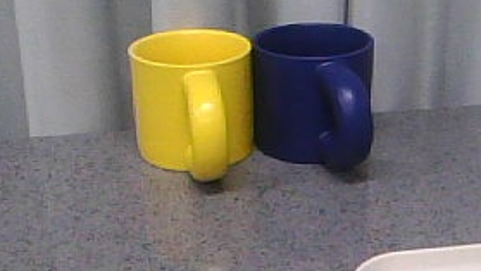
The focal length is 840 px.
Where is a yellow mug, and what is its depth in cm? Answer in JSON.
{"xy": [192, 75], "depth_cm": 56.6}
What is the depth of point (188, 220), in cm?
54.1
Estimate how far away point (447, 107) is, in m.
0.71
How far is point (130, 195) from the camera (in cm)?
57.4
